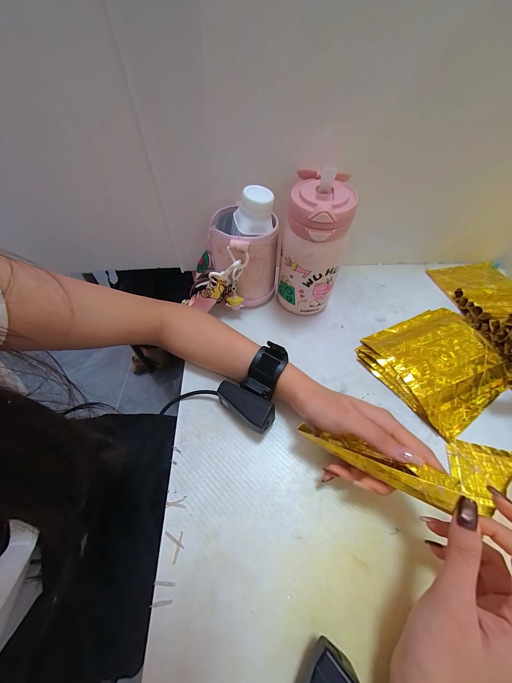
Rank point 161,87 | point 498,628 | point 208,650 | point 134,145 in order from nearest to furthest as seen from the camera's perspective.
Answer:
1. point 498,628
2. point 208,650
3. point 161,87
4. point 134,145

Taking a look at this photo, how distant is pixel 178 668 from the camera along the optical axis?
0.643 ft

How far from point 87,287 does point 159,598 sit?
11.53 inches

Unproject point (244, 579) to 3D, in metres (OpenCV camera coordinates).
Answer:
(-0.010, 0.207, 0.222)

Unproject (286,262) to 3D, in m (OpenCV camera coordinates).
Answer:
(0.041, -0.104, 0.335)

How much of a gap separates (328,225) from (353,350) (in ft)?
0.586

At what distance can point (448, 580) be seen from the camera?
0.166 m

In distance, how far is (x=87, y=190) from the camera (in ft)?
1.201

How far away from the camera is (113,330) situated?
279 millimetres

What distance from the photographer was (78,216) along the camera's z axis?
1.276 feet

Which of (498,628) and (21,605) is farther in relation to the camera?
(21,605)

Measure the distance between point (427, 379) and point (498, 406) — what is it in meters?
0.094

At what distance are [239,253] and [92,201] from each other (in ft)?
0.811

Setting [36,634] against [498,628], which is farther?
[36,634]

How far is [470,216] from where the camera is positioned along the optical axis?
1.279 feet

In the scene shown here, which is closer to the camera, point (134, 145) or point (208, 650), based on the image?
point (208, 650)

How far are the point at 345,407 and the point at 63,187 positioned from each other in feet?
1.543

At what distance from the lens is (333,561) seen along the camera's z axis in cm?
23.0

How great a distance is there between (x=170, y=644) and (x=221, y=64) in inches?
17.81

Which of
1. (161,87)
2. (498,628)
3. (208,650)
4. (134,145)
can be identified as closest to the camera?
(498,628)

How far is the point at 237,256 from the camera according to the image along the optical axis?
1.083ft

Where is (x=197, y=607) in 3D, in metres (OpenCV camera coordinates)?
(-0.048, 0.222, 0.213)

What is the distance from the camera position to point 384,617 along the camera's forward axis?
8.25 inches
